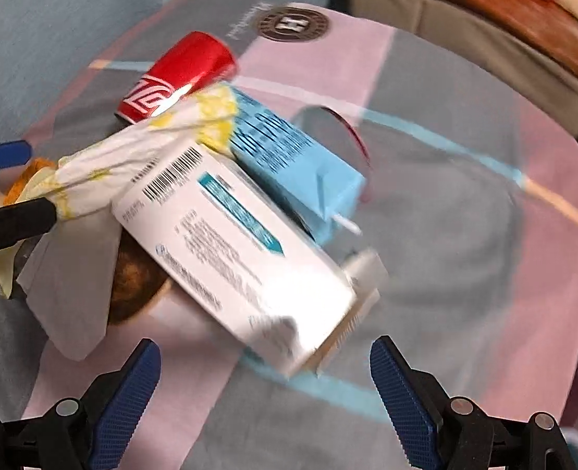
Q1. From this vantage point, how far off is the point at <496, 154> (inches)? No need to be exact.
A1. 9

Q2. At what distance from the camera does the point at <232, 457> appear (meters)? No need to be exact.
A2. 0.15

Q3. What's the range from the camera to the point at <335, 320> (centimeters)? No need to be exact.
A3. 17

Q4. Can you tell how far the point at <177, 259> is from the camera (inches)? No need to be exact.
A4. 6

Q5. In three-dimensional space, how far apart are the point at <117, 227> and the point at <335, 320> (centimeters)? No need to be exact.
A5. 14

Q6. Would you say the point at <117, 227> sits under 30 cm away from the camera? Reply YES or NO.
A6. YES

